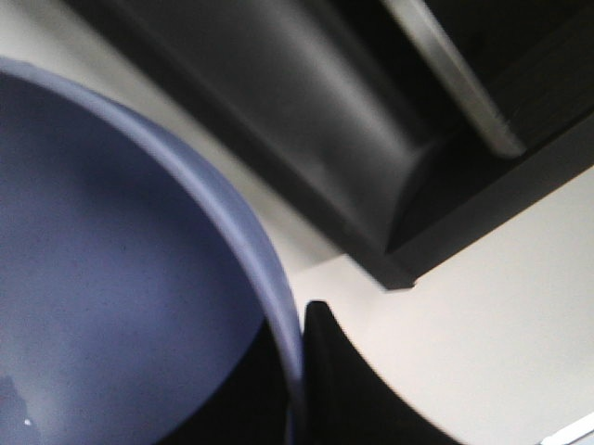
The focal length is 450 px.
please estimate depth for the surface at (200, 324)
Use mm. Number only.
144

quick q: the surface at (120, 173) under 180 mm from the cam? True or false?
True.

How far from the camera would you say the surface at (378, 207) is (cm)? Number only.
32.9

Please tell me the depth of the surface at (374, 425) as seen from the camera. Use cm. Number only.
6.5

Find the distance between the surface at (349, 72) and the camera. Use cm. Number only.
30.4

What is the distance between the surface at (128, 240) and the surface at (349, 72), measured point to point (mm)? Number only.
210

